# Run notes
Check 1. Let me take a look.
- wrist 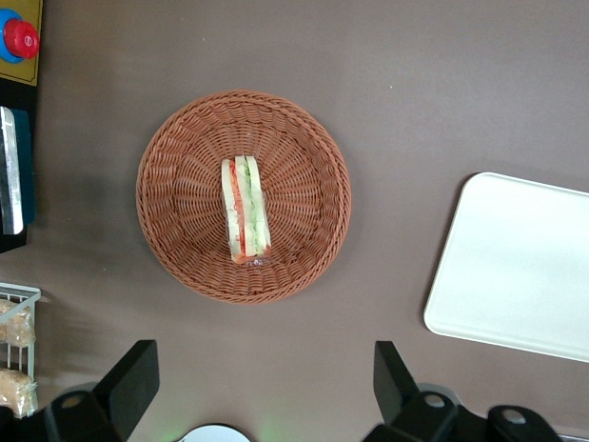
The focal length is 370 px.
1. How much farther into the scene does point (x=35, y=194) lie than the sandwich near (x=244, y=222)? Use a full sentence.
Measured from the camera, point (x=35, y=194) sits behind the sandwich near (x=244, y=222) by 0.100 m.
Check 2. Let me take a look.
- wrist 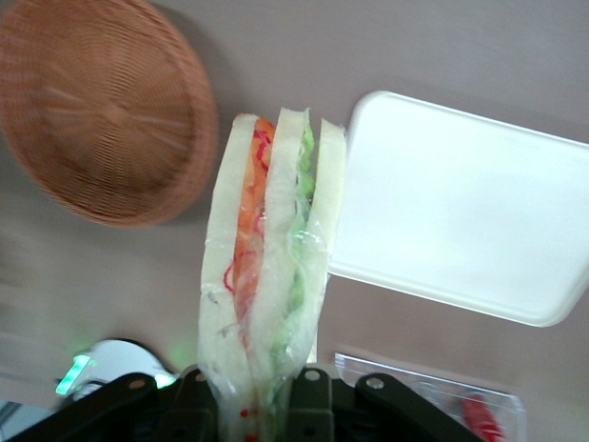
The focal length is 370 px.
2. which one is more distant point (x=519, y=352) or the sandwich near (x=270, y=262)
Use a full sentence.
From the camera's viewpoint, the farther of point (x=519, y=352) and the sandwich near (x=270, y=262) is point (x=519, y=352).
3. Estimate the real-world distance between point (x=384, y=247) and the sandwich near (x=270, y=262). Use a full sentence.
Point (x=384, y=247) and the sandwich near (x=270, y=262) are 0.435 m apart.
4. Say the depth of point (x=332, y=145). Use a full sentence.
Point (x=332, y=145) lies at roughly 0.145 m from the camera.
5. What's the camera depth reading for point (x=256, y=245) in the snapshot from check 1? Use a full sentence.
Point (x=256, y=245) in the snapshot from check 1 lies at roughly 0.457 m from the camera.
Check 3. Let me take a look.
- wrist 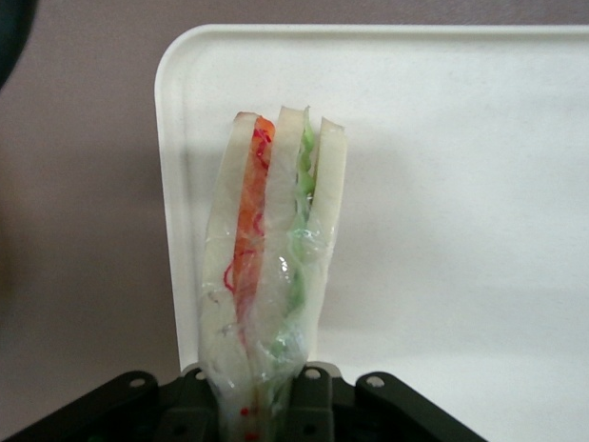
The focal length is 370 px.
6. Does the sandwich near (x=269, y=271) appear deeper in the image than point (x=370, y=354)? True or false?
False
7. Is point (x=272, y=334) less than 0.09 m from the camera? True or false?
False
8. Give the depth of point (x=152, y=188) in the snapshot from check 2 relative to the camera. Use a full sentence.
The camera depth at point (x=152, y=188) in the snapshot from check 2 is 0.522 m.
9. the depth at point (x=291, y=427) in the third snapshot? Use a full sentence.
Point (x=291, y=427) in the third snapshot appears at a camera distance of 0.087 m.
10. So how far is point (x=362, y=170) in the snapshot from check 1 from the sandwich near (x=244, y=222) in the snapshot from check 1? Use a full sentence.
The distance from point (x=362, y=170) in the snapshot from check 1 to the sandwich near (x=244, y=222) in the snapshot from check 1 is 0.196 m.
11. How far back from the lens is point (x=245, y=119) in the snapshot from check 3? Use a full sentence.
The camera depth at point (x=245, y=119) in the snapshot from check 3 is 0.151 m.
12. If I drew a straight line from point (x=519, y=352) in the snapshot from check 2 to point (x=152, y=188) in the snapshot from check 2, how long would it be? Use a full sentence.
From point (x=519, y=352) in the snapshot from check 2 to point (x=152, y=188) in the snapshot from check 2 it is 0.615 m.
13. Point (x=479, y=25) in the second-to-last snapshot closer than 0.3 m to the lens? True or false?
False
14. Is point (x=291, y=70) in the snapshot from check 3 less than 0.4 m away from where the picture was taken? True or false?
True
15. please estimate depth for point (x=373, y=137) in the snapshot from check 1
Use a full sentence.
Point (x=373, y=137) in the snapshot from check 1 has a depth from the camera of 0.534 m.
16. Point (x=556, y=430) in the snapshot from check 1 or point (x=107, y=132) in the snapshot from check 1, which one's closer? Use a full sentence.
When point (x=107, y=132) in the snapshot from check 1 and point (x=556, y=430) in the snapshot from check 1 are compared by distance to the camera, the closer is point (x=107, y=132) in the snapshot from check 1.
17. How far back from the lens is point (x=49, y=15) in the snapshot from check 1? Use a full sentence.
Point (x=49, y=15) in the snapshot from check 1 sits 0.507 m from the camera.
